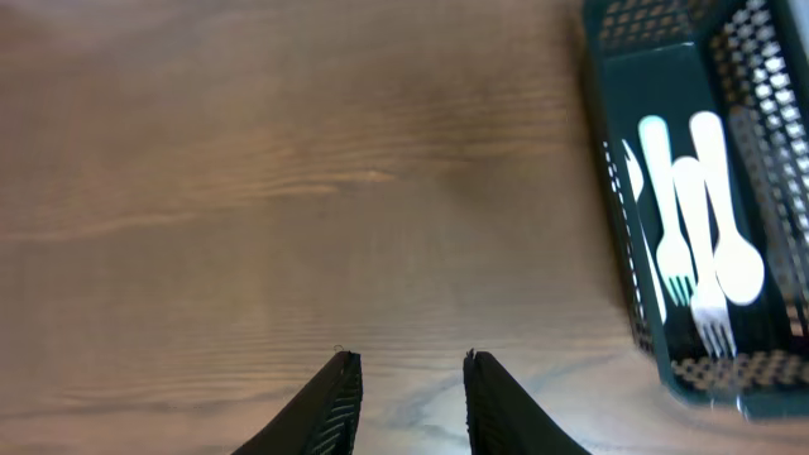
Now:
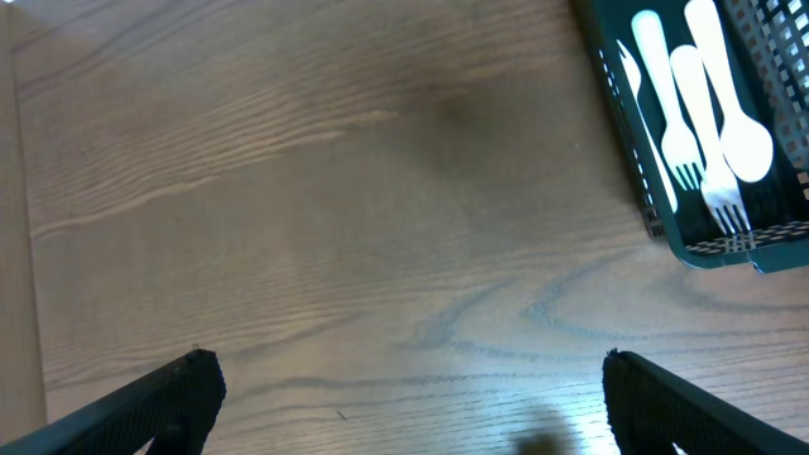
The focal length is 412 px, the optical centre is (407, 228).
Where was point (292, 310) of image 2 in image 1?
[258, 368]
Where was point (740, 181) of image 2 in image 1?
[729, 301]
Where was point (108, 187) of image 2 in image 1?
[76, 206]
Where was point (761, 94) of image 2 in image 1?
[757, 219]
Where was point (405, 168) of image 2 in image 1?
[395, 236]
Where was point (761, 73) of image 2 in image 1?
[759, 200]
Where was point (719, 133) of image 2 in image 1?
[714, 250]
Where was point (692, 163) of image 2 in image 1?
[684, 276]
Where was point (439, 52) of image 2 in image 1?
[444, 122]
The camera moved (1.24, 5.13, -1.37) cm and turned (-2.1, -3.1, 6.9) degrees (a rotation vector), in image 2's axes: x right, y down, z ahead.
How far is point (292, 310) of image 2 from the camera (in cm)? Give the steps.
In image 1: (258, 368)
Lens distortion: small
Without the rotation = (258, 368) rotated by (2.1, 3.1, -6.9) degrees = (301, 364)
Parallax in y = 364 - 310 = 54 px
Pixels from centre = 364 - 228 = 136 px
Depth = (focal length * move down - pixels from centre * move ahead) / parallax = (412 * 5.13 - 136 * (-1.37)) / 54 = (2113.56 - (-186.32)) / 54 = 2299.88 / 54 = 42.6 cm
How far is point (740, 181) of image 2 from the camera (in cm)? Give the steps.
In image 1: (729, 301)
Lens distortion: small
Without the rotation = (729, 301) rotated by (2.1, 3.1, -6.9) degrees = (771, 246)
Parallax in y = 246 - 181 = 65 px
Pixels from centre = 246 - 228 = 18 px
Depth = (focal length * move down - pixels from centre * move ahead) / parallax = (412 * 5.13 - 18 * (-1.37)) / 65 = (2113.56 - (-24.66)) / 65 = 2138.22 / 65 = 32.9 cm
